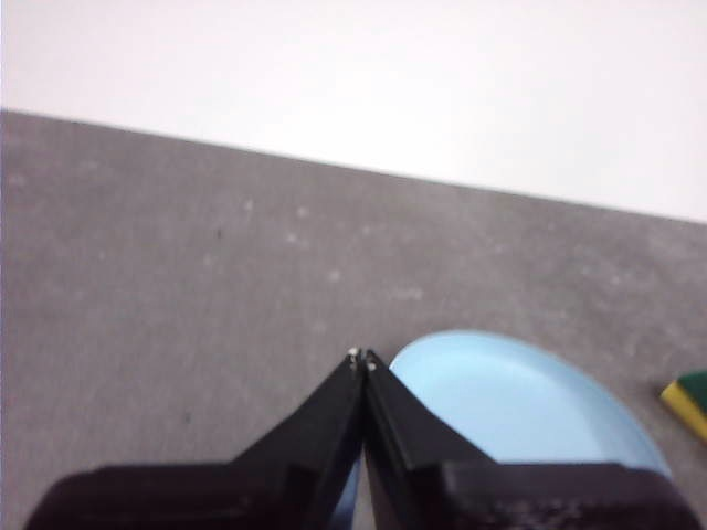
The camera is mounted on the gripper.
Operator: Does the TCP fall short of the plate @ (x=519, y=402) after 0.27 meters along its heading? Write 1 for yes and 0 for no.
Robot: 0
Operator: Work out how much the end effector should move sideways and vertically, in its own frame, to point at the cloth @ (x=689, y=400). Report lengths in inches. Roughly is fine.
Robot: right 11; down 7
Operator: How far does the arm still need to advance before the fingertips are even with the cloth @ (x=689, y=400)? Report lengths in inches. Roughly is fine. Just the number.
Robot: 10
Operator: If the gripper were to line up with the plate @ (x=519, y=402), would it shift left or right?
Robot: right
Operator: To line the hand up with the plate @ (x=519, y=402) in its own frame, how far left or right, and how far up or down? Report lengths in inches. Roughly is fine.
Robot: right 5; down 7
